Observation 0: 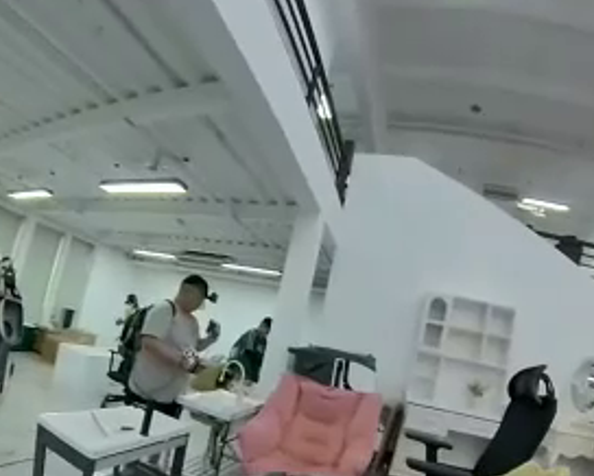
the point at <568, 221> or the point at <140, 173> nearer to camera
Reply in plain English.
Should be the point at <140, 173>.
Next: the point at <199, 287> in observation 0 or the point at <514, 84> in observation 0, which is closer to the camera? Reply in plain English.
Pretty sure it's the point at <199, 287> in observation 0.
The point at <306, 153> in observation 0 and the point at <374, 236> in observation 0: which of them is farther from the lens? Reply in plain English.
Probably the point at <374, 236> in observation 0.
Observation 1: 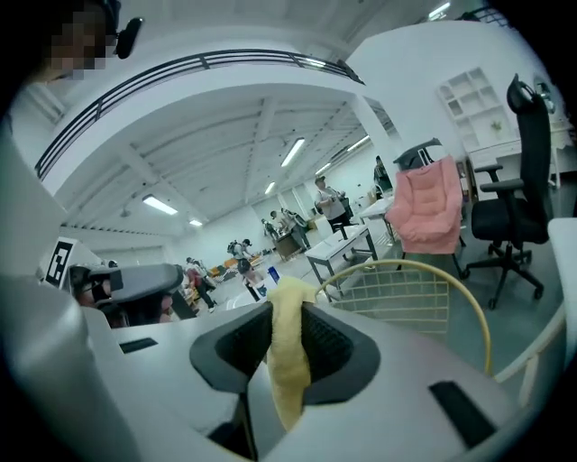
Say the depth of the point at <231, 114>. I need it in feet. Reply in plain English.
Somewhere near 4.8 ft.
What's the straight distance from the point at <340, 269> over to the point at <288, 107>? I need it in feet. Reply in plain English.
My estimate is 8.8 ft.
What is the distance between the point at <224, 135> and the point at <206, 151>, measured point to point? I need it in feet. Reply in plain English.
approx 1.4 ft
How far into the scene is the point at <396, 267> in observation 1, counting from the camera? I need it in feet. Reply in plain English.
Roughly 3.9 ft.
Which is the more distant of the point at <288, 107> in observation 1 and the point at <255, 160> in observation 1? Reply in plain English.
The point at <255, 160> in observation 1, it's more distant.
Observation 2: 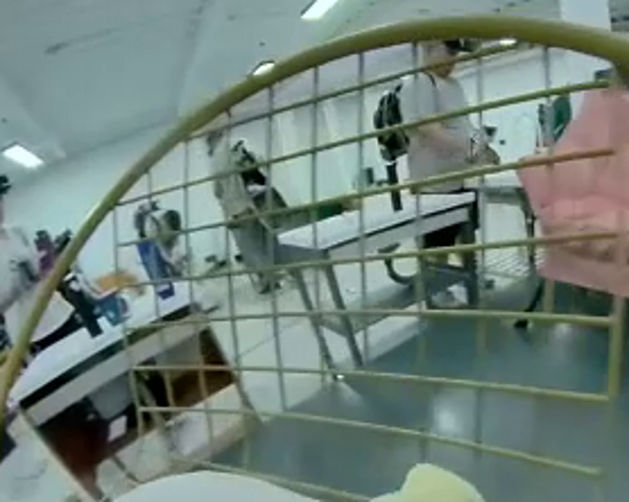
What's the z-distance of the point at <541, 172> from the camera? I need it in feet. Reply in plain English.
About 3.0 ft.
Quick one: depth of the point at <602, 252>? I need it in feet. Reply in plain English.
Roughly 2.4 ft.
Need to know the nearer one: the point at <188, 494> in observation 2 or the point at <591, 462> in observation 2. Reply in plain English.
The point at <188, 494> in observation 2 is closer.
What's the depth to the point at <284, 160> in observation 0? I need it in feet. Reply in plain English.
Depth: 8.4 ft.
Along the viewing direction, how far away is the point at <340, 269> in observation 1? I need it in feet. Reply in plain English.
Maybe 4.9 ft.
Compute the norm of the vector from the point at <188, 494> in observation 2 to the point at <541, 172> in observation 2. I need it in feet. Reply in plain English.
Just about 3.7 ft.
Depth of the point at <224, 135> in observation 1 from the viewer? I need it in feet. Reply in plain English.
It's roughly 5.9 ft from the lens.
